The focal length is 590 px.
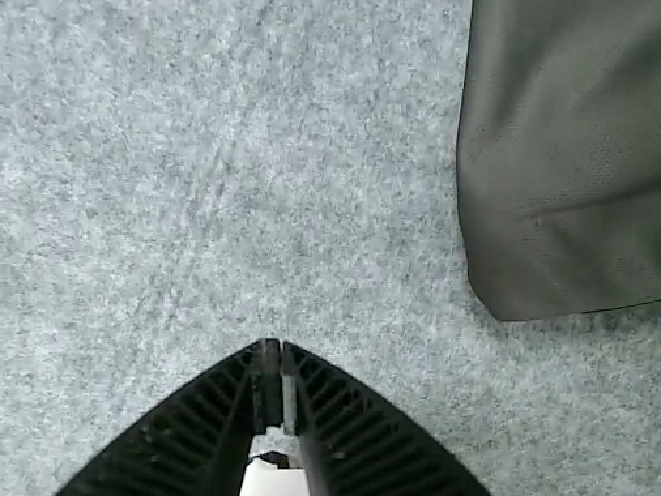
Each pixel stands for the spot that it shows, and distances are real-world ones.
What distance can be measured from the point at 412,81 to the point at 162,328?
134 mm

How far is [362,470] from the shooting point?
0.089 m

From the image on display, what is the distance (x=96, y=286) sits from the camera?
0.228 metres

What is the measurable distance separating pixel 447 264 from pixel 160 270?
0.365 feet

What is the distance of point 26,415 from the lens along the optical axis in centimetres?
23.7

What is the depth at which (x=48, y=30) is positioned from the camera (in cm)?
21.3

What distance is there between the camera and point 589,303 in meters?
0.216

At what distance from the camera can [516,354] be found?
0.779 ft

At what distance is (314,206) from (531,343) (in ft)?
0.331

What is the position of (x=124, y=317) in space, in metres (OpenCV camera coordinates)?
(-0.081, 0.028, 0.231)

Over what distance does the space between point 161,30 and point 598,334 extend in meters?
0.201

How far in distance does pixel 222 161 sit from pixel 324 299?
0.066 meters

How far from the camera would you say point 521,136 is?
223 millimetres

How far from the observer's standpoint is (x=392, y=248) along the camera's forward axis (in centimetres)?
22.9

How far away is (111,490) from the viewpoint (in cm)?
8.4

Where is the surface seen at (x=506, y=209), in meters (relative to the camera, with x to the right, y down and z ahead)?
(0.066, -0.014, 0.226)

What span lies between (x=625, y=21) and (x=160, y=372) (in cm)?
21.7

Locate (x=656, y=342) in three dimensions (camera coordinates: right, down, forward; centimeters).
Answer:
(12.7, 3.7, 23.8)
